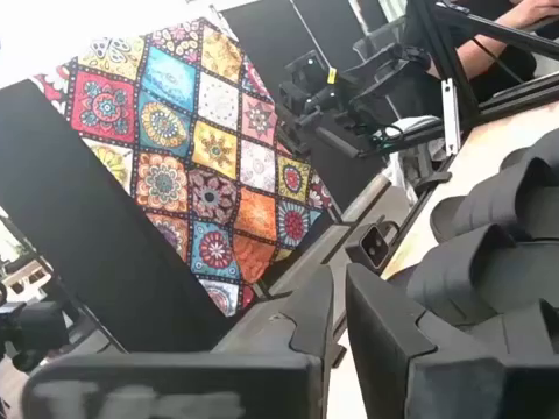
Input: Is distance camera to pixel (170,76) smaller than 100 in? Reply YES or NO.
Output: YES
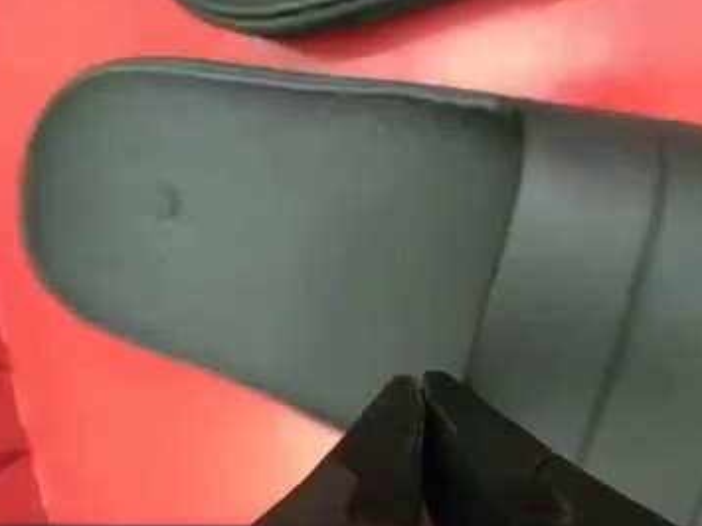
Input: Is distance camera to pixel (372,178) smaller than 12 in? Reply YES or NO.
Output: YES
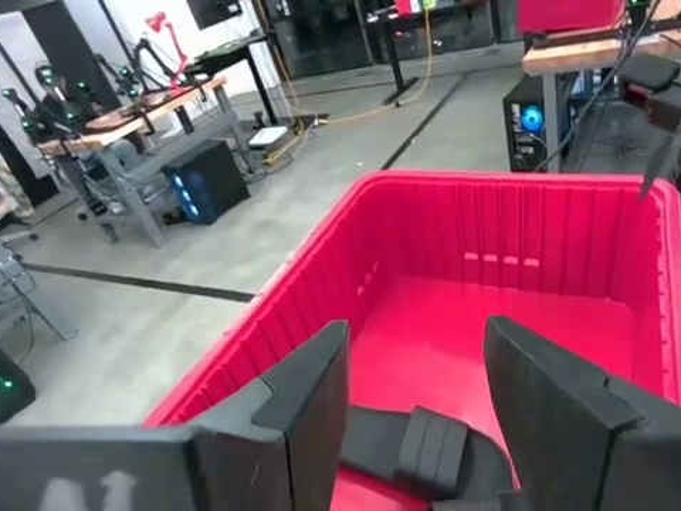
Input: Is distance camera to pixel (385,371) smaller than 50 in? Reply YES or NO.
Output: YES
